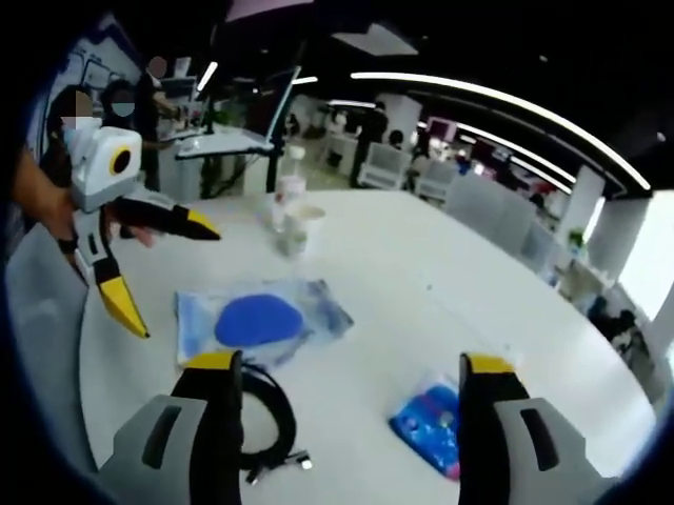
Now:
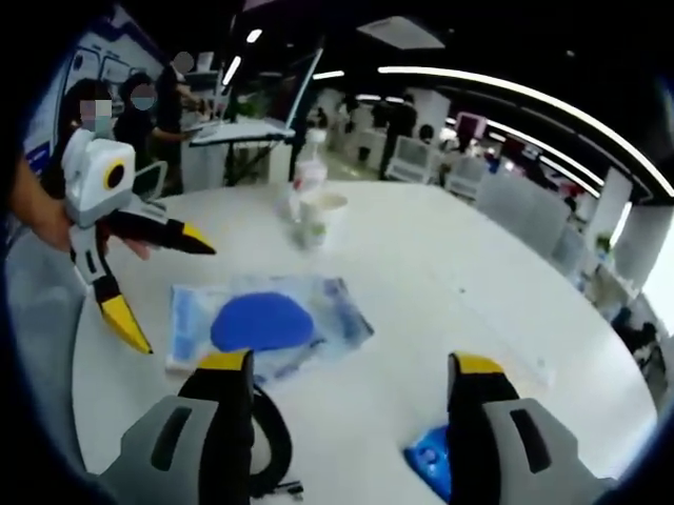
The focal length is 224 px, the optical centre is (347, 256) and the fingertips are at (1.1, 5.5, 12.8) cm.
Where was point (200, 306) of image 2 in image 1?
[203, 309]
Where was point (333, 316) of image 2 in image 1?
[318, 311]
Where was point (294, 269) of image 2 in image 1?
[281, 274]
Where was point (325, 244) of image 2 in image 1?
[307, 250]
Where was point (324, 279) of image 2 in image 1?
[308, 281]
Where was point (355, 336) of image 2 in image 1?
[337, 327]
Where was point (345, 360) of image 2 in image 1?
[331, 347]
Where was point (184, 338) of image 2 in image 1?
[192, 337]
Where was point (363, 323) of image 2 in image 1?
[344, 316]
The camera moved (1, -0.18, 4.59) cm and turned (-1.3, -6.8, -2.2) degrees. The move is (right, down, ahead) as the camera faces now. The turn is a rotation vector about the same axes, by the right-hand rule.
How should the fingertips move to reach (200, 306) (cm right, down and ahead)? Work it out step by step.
In image 1: (203, 309)
Lens distortion: significant, but it mostly cancels in the depth
With the camera's turn undone = (203, 309) rotated by (1.3, 6.8, 2.2) degrees = (237, 296)
Parallax in x = 237 − 200 = 37 px
Pixels from centre = 237 − 347 = -110 px
Depth = (focal length × move right − pixels from centre × move ahead) / parallax = (224 × 1 − (-110) × 4.59) / 37 = (224 − (-504.9)) / 37 = 728.9 / 37 = 19.7 cm
Right of the camera ≈ -15.6 cm
Down from the camera ≈ 5.4 cm
From the fingertips = (right, down, depth) − fingertips = (-15.6, 5.4, 19.7) − (1.1, 5.5, 12.8) = (-16.7, -0.1, 6.9) cm
If I closed now, would that point be between the fingertips? no
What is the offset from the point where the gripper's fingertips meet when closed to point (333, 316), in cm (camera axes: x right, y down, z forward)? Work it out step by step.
In image 1: (318, 311)
Lens distortion: small
With the camera's turn undone = (318, 311) rotated by (1.3, 6.8, 2.2) degrees = (343, 305)
Parallax in y = 305 − 316 = -11 px
Pixels from centre = 305 − 256 = 49 px
Depth = (focal length × move down − pixels from centre × move ahead) / parallax = (224 × (-0.18) − 49 × 4.59) / (-11) = (-40.32 − 224.91) / (-11) = -265.23 / (-11) = 24.1 cm
Right of the camera = (x − centre x) × depth / focal length = (333 − 347) × 24.1 / 224 = -1.5 cm
Down from the camera = (y − centre y) × depth / focal length = (316 − 256) × 24.1 / 224 = 6.5 cm
From the fingertips = (right, down, depth) − fingertips = (-1.5, 6.5, 24.1) − (1.1, 5.5, 12.8) = (-2.6, 1.0, 11.3) cm
If I closed now, would that point be between the fingertips? no
